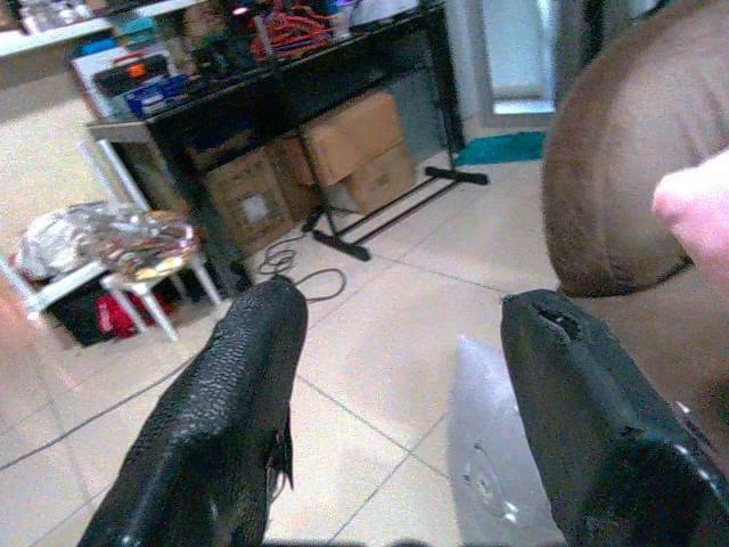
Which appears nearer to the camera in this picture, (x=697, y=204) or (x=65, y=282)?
(x=697, y=204)

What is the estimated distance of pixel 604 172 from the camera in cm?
57.9

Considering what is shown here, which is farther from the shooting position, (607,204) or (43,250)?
(43,250)

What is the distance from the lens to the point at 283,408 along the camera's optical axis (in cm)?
7.8

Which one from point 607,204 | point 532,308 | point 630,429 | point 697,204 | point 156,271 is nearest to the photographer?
point 630,429

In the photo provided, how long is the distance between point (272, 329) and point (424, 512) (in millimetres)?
899

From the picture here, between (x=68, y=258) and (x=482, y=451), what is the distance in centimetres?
152.4

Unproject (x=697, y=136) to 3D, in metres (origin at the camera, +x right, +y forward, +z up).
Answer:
(0.436, 0.611, 0.186)

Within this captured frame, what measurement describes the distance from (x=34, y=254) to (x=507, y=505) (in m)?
1.625

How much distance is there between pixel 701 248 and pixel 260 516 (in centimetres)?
38.6

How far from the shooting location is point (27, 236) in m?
1.497

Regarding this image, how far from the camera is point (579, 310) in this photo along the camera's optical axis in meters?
0.081

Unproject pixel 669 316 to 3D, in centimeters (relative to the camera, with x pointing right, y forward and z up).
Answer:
(37.7, 57.9, -5.1)

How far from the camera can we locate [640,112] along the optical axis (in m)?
0.591

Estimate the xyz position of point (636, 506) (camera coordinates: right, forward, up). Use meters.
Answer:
(0.036, 0.062, -0.031)

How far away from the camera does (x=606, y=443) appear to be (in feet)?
0.203

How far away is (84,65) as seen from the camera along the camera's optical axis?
1.526 meters

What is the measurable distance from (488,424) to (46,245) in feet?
5.128

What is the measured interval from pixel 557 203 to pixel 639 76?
19.8 cm

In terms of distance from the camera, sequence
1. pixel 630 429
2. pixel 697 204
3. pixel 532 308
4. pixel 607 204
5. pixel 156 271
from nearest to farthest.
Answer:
1. pixel 630 429
2. pixel 532 308
3. pixel 697 204
4. pixel 607 204
5. pixel 156 271

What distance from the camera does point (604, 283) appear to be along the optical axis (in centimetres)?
63.0

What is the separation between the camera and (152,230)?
4.444 ft

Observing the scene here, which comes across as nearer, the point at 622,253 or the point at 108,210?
the point at 622,253
